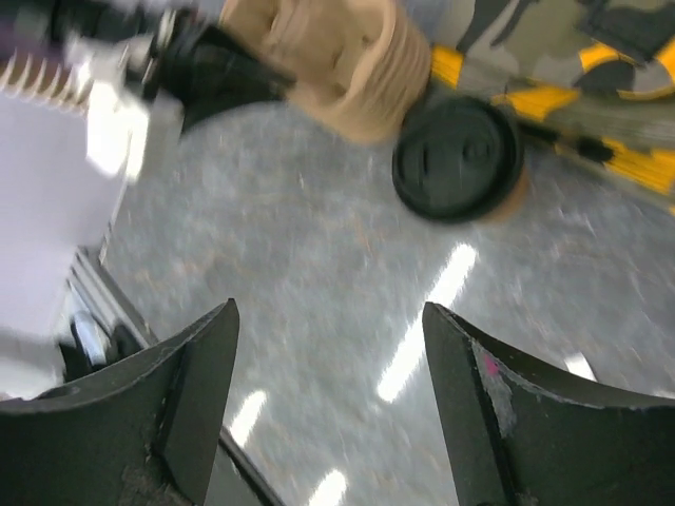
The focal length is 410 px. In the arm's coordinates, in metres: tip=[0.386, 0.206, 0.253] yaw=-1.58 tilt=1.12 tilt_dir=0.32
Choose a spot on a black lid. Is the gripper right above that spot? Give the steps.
Black lid: at (458, 155)
Where the gripper would land: (488, 313)
Error right in the picture ~ 0.012 m (measured parallel to the ground, though from here the point appears left of the landing spot)
Error up in the picture ~ 0.100 m
Picture right, in the arm's axes = (cos(yaw), sin(yaw)) = (cos(-1.58), sin(-1.58)) = (-0.009, -1.000)
Picture up, in the arm's axes = (-sin(yaw), cos(yaw)) = (1.000, -0.009)
Move = error right * picture right + error up * picture up = 0.012 * (-0.009, -1.000) + 0.100 * (1.000, -0.009) = (0.100, -0.013) m
Target = tip + move = (0.386, 0.206) + (0.100, -0.013) = (0.486, 0.193) m
Length of the move = sqrt(0.100**2 + (-0.013)**2) = 0.101 m
Lined up (within 0.02 m)? 0.101 >= 0.02, so no
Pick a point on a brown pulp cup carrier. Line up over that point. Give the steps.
Brown pulp cup carrier: at (339, 42)
Where the gripper would land: (488, 313)
Error right in the picture ~ -0.094 m
Error up in the picture ~ 0.239 m
Picture right, in the arm's axes = (cos(yaw), sin(yaw)) = (cos(-1.58), sin(-1.58)) = (-0.009, -1.000)
Picture up, in the arm's axes = (-sin(yaw), cos(yaw)) = (1.000, -0.009)
Move = error right * picture right + error up * picture up = -0.094 * (-0.009, -1.000) + 0.239 * (1.000, -0.009) = (0.240, 0.092) m
Target = tip + move = (0.386, 0.206) + (0.240, 0.092) = (0.626, 0.298) m
Length of the move = sqrt(0.240**2 + 0.092**2) = 0.257 m
Lined up already (within 0.02 m)? 0.257 >= 0.02, so no
